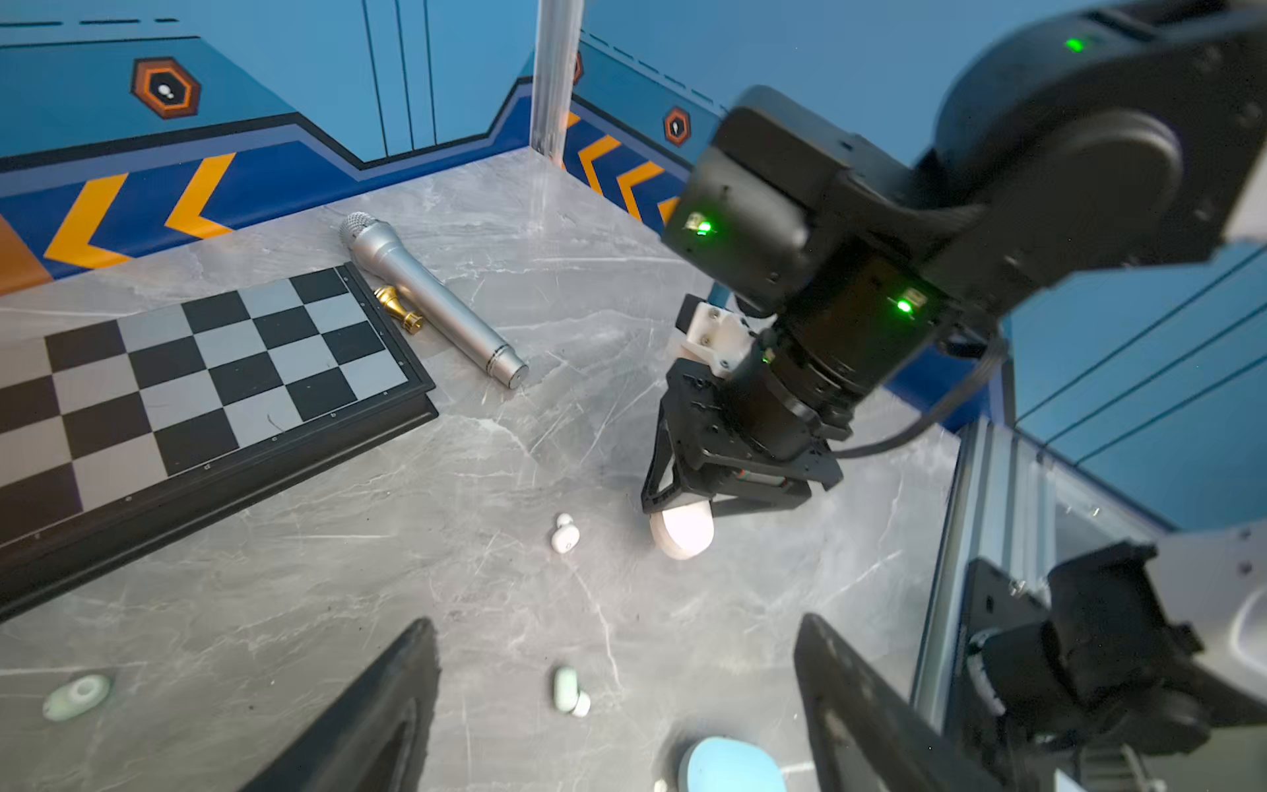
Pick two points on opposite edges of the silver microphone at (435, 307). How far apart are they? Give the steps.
Real span ≈ 23.2 cm
Endpoints: (346, 217), (515, 387)
Span in the image = √((515 − 346)² + (387 − 217)²) = 240 px
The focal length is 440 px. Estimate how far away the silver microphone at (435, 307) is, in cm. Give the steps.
Depth = focal length × real span ÷ span in the image = 440 × 23.2 ÷ 240 = 42.5 cm
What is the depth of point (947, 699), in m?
0.328
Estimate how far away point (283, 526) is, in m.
0.297
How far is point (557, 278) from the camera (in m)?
0.519
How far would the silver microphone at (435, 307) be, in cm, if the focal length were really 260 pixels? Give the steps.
Depth = focal length × real span ÷ span in the image = 260 × 23.2 ÷ 240 = 25.1 cm
